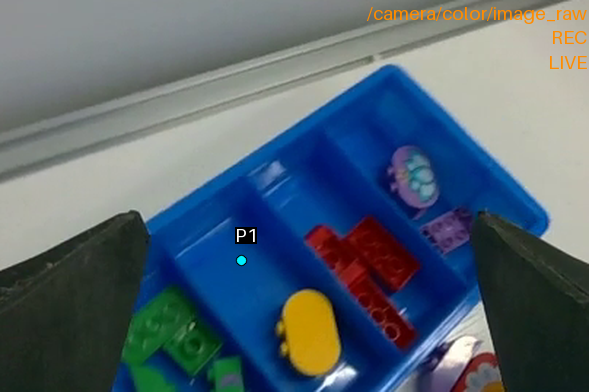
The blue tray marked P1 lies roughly 34.8 cm from the fingertips.
